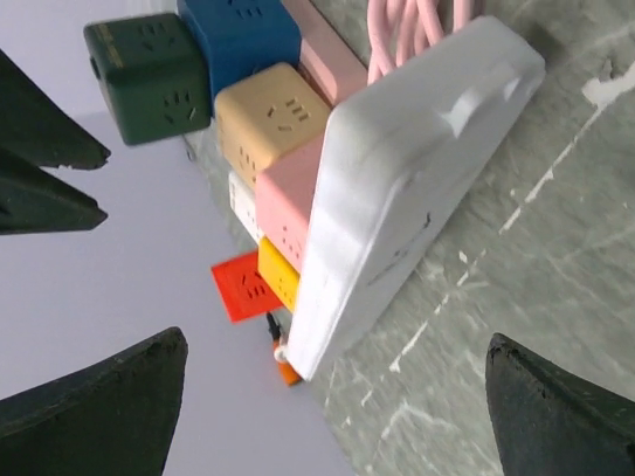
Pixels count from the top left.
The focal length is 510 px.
<question>From the camera's view, which way would the plug located at x=246, y=29 have to be slid to move it away from the gripper, right or left? Return JSON.</question>
<answer>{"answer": "left"}</answer>
<question>If the green cube located at x=145, y=57 is pushed straight away from the plug located at x=246, y=29, which way does the green cube located at x=145, y=57 slide in the image, left or right? Return JSON.</question>
<answer>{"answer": "left"}</answer>
<question>Would sliding the tan cube located at x=269, y=110 leftward in the image start closing the horizontal gap to the green cube located at x=145, y=57? Return JSON.</question>
<answer>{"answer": "yes"}</answer>
<question>If someone viewed this photo upside down, would the tan cube located at x=269, y=110 look higher than the plug located at x=246, y=29 to them? Return JSON.</question>
<answer>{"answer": "yes"}</answer>
